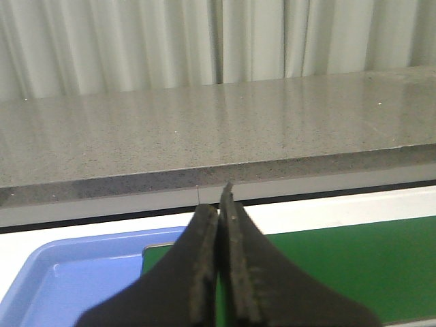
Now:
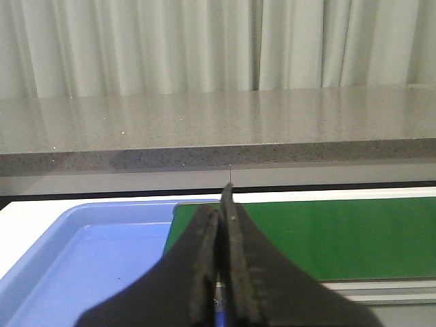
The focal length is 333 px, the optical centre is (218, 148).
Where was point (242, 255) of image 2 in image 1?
on the gripper
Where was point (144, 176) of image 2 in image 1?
[110, 202]
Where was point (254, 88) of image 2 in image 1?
[218, 81]
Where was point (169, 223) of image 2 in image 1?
[139, 254]
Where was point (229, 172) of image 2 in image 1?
[197, 190]
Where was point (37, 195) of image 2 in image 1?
[0, 229]
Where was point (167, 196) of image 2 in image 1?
[136, 219]
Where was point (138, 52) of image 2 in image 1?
[94, 49]
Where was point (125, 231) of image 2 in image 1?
[96, 268]
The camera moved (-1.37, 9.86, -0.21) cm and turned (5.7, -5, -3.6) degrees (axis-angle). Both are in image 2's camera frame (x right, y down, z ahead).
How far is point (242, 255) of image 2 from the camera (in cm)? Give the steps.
In image 1: it moves with the camera, so can't triangulate
Depth by eye ≈ 7.8 cm
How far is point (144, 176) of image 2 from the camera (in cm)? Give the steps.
In image 1: (110, 202)
Lens distortion: small
With the camera's turn undone = (110, 202) rotated by (-5.7, 5, 3.6) degrees = (135, 229)
Disparity in y = 229 - 176 = 53 px
Pixels from centre = 229 - 148 = 81 px
Depth = (focal length * move down - pixels from centre * move ahead) / disparity = (333 * 9.86 - 81 * (-0.21)) / 53 = (3283.38 - (-17.01)) / 53 = 3300.39 / 53 = 62.3 cm
